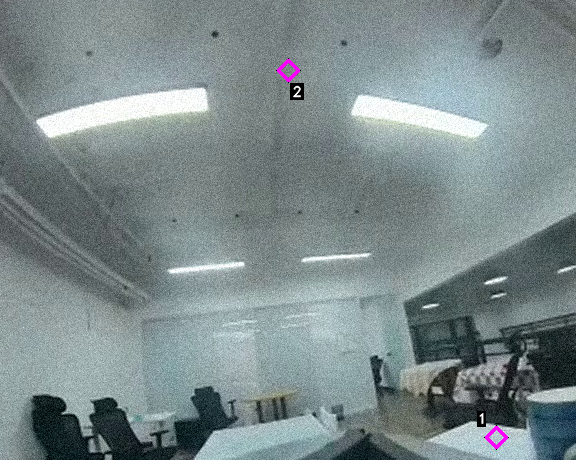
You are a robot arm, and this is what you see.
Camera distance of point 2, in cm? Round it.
281 centimeters

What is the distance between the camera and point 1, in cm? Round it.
30 centimeters

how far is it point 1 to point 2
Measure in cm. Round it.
322 centimeters

